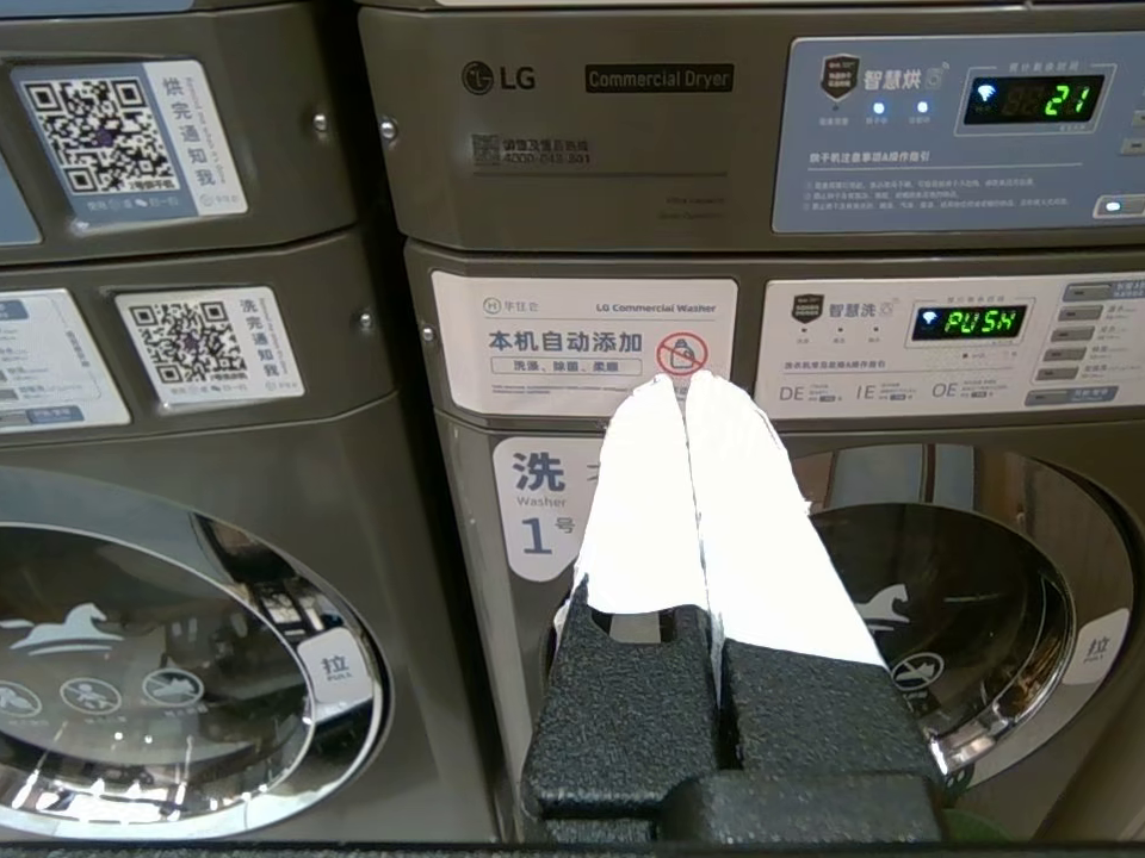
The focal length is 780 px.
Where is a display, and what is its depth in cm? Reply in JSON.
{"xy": [1010, 99], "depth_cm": 39.8}
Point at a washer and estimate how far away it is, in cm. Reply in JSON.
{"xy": [983, 218], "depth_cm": 43.6}
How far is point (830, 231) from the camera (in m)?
0.440
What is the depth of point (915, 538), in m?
0.624
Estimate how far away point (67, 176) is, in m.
0.431
